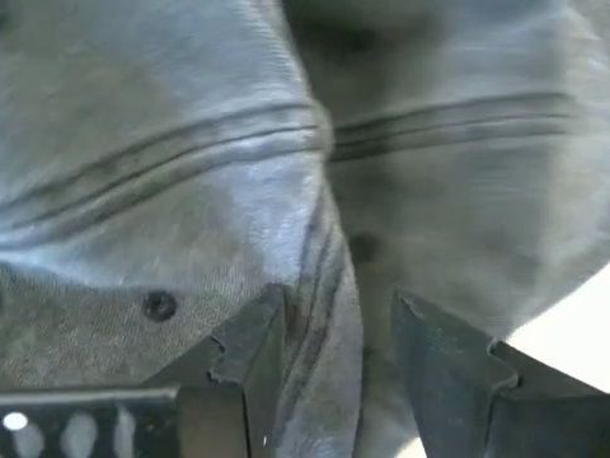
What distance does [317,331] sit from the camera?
115mm

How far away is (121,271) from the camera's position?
0.387 feet

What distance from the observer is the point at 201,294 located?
11.7 cm

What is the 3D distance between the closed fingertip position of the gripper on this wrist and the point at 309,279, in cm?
1.3

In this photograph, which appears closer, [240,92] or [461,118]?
[240,92]

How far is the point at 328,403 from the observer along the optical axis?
11.4cm

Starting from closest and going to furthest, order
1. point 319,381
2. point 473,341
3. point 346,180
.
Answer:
point 473,341 < point 319,381 < point 346,180

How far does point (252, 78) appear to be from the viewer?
116mm

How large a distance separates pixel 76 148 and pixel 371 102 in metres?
0.104

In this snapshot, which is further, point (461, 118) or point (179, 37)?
point (461, 118)

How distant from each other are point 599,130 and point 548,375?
0.141 meters

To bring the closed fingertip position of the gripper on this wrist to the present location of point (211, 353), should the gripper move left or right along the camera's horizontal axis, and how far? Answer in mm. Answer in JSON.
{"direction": "left", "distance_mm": 26}

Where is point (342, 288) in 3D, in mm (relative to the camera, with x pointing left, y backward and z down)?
(-11, -120, 17)

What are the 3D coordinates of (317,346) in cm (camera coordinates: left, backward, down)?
(-0.3, -11.4, 3.3)

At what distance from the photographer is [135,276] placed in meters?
0.118

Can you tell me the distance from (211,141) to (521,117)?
11.9 centimetres

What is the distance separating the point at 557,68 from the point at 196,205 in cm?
14.9

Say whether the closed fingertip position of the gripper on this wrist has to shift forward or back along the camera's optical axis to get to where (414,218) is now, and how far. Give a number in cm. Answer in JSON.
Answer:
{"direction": "forward", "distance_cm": 4.6}

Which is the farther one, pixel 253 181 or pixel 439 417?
pixel 253 181

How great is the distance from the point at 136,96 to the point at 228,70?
2.7 centimetres

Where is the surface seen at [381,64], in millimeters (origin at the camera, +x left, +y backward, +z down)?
(-31, -164, -65)

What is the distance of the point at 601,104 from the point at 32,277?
21.2cm

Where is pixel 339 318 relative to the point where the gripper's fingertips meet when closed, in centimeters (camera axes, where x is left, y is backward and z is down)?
(0.0, -0.9, 0.6)

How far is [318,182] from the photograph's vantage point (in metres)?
0.119

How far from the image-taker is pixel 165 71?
0.382ft

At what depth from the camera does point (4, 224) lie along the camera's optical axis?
0.363 feet

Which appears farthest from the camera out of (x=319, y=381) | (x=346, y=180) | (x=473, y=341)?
(x=346, y=180)
